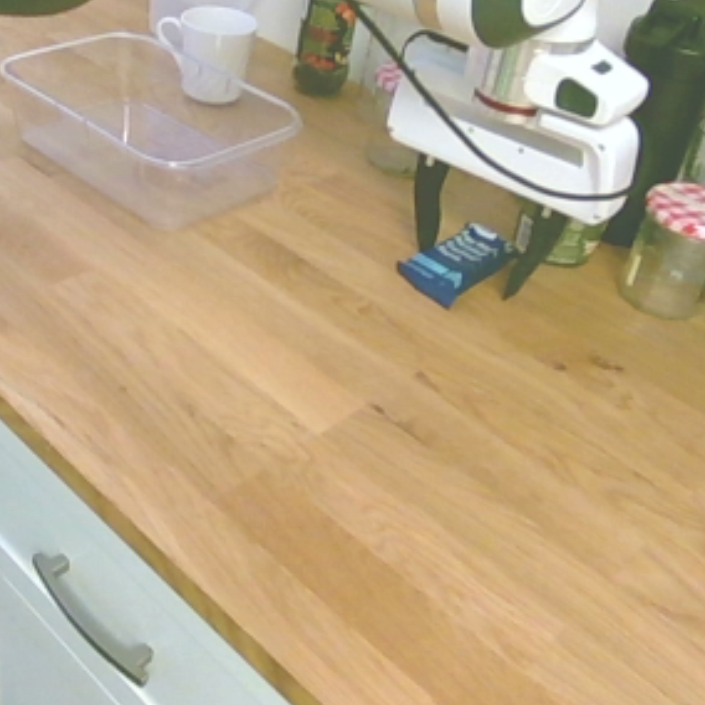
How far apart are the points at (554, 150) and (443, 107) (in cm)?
9.8
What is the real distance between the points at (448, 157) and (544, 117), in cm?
9.8
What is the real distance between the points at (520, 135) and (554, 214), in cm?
6.6
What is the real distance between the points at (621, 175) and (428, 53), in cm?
18.1
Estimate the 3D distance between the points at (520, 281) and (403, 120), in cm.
16.2
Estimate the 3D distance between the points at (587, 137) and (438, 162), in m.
0.139
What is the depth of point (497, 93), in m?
0.694
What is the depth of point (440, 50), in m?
0.759
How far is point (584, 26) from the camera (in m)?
0.664
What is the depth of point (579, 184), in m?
0.704
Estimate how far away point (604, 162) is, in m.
0.678
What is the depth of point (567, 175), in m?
0.708
